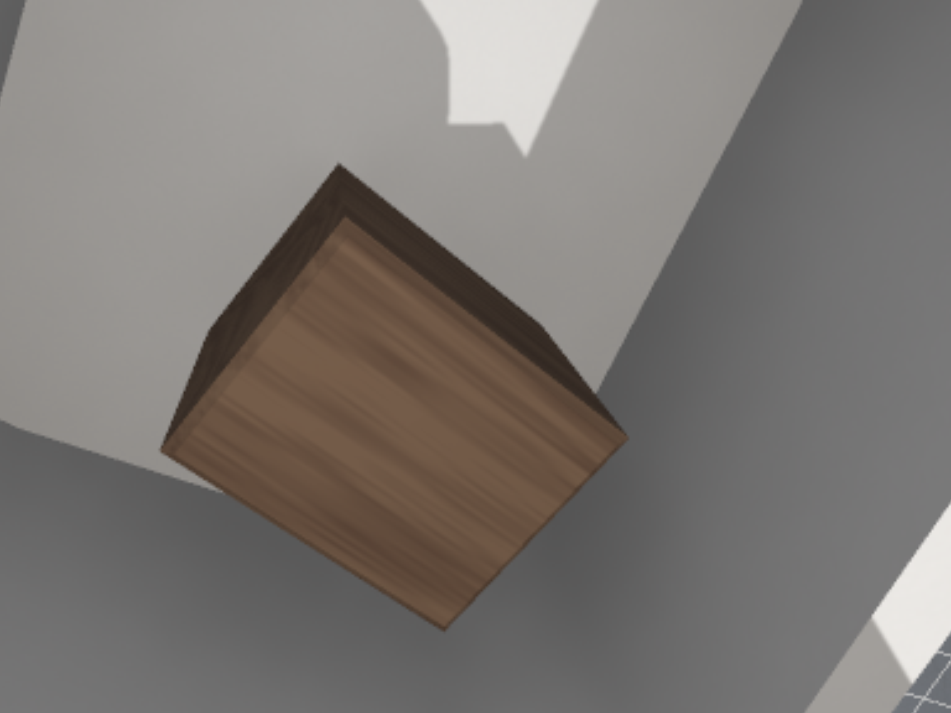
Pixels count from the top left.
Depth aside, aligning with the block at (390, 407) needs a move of 1 mm to the left and 48 mm up.
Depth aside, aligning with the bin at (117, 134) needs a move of 37 mm to the left and 70 mm up.
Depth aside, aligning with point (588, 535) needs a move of 28 mm to the right and 16 mm up.
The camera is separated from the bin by 114 mm.
